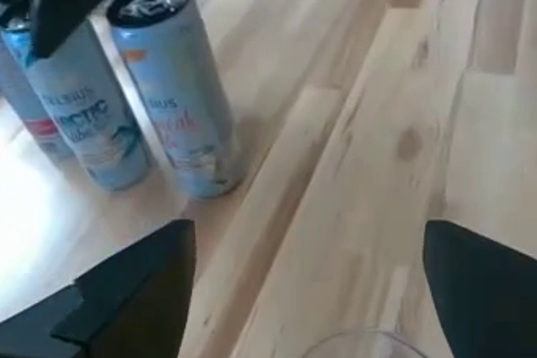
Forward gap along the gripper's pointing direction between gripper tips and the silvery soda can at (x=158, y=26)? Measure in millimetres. 215 millimetres ahead.
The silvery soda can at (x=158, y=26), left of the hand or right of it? Left for the silvery soda can at (x=158, y=26).
